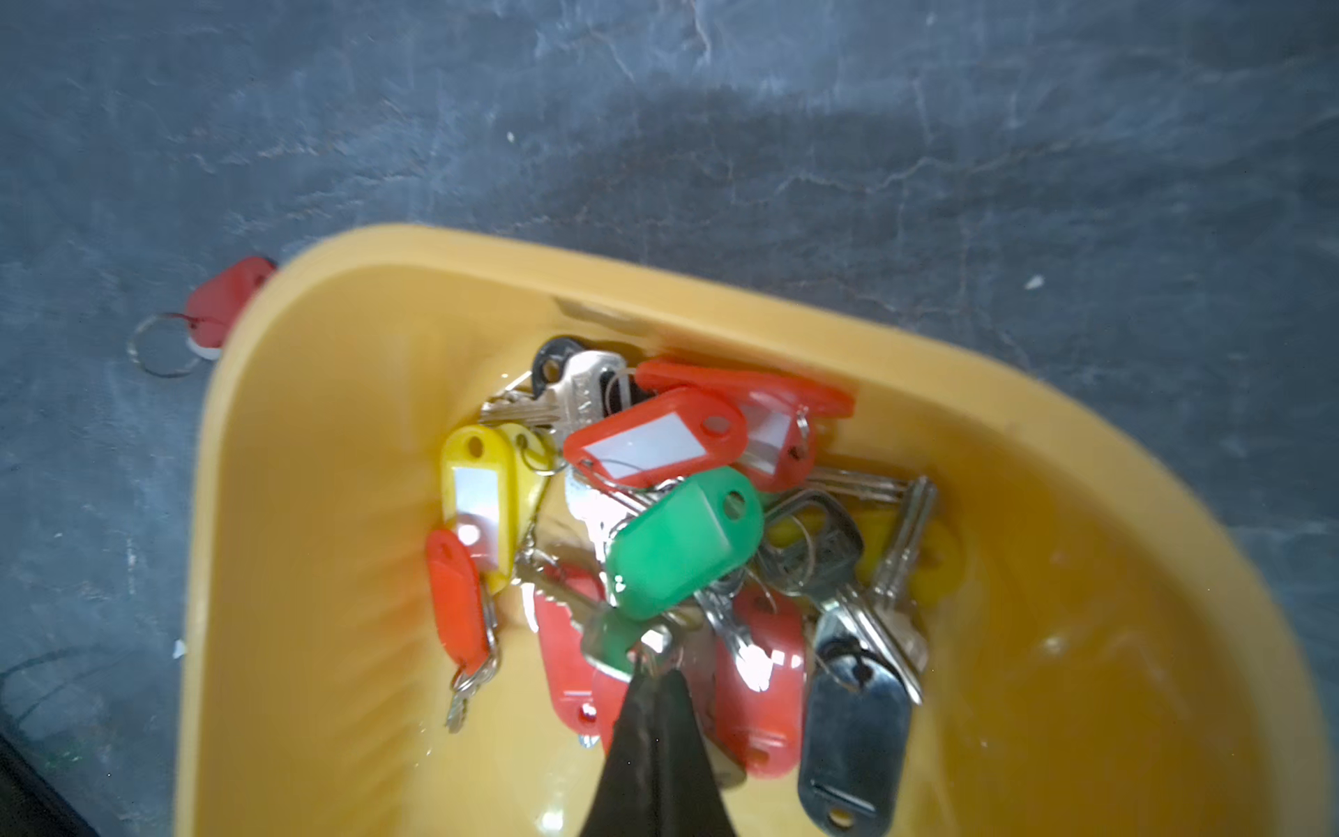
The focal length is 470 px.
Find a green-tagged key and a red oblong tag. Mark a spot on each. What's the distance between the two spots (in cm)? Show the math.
Green-tagged key: at (694, 536), depth ≈ 11.1 cm
Red oblong tag: at (681, 434), depth ≈ 10.3 cm
Offset in the image plane ≈ 2.3 cm
Depth offset = 11.1 - 10.3 = 0.8 cm
Distance = sqrt(offset in the image plane^2 + depth offset^2) = sqrt(2.3^2 + 0.8^2) = 2.4 cm
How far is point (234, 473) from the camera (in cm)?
9.3
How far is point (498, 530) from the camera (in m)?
0.14
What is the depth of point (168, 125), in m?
0.18
